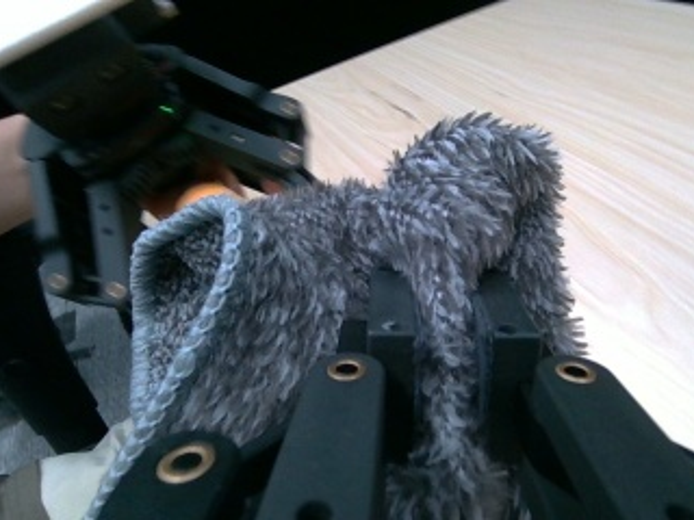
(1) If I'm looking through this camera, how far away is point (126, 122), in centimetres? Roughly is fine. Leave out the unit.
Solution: 19
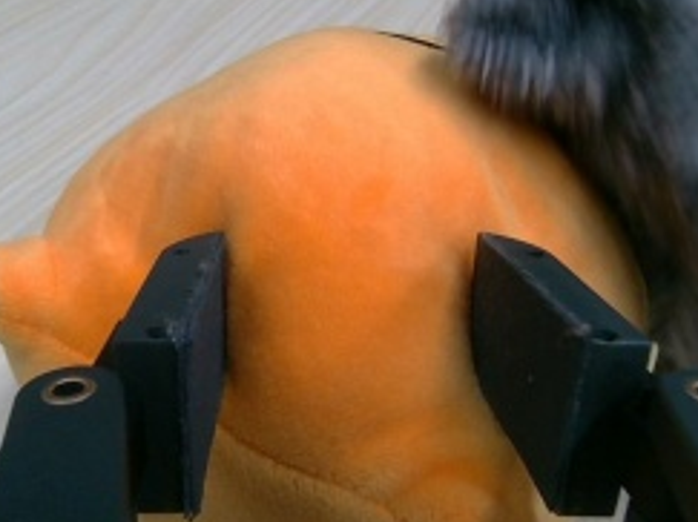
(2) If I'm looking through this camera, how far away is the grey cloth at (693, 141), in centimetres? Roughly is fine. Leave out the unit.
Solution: 10
